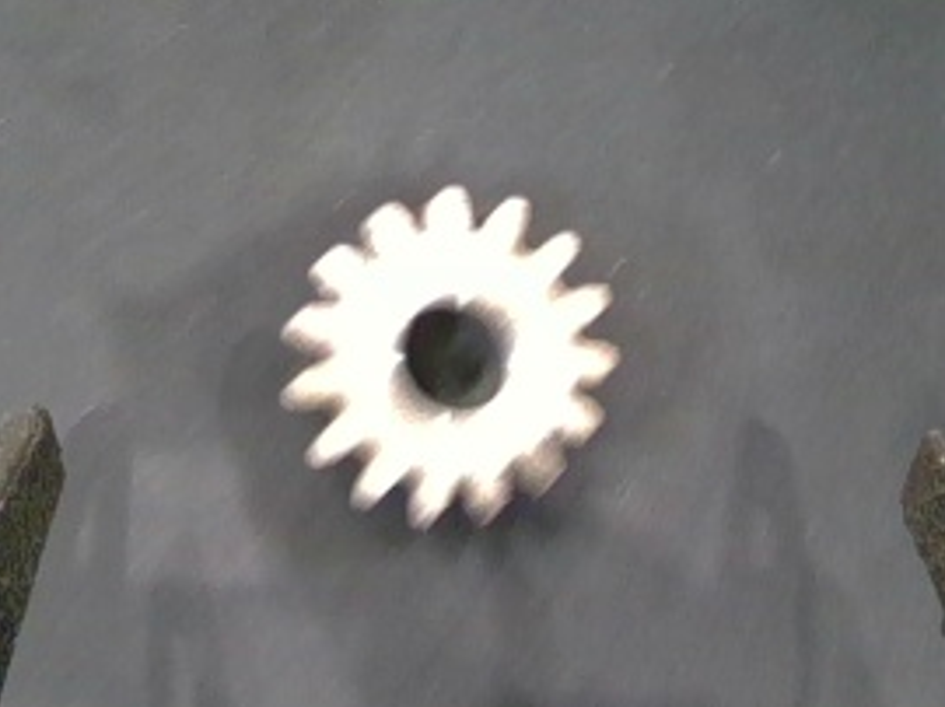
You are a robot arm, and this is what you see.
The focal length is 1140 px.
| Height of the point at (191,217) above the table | 0 mm |
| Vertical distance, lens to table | 168 mm |
